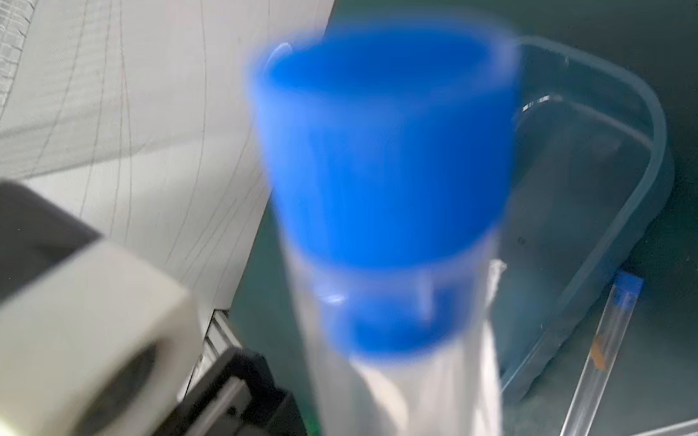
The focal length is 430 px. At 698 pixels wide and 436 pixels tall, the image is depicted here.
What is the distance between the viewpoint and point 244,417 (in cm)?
13.6

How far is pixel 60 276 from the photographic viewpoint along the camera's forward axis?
79 millimetres

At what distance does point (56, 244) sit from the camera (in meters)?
0.08

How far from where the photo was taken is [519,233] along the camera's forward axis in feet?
1.07

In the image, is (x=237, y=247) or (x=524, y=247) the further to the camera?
(x=237, y=247)

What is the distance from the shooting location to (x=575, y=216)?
0.958ft

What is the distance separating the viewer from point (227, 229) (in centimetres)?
71.0

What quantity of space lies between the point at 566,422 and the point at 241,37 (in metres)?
0.61

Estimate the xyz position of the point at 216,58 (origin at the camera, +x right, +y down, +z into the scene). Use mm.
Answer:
(-188, -220, 640)

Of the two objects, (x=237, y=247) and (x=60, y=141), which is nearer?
(x=60, y=141)

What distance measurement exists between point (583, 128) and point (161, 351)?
0.31 m

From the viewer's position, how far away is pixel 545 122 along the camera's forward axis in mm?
325

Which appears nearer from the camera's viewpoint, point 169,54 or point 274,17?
point 169,54

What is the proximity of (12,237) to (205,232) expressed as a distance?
63.3cm

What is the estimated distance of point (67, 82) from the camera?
1.863ft

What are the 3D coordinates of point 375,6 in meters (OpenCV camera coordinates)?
(0.040, -0.276, 0.578)
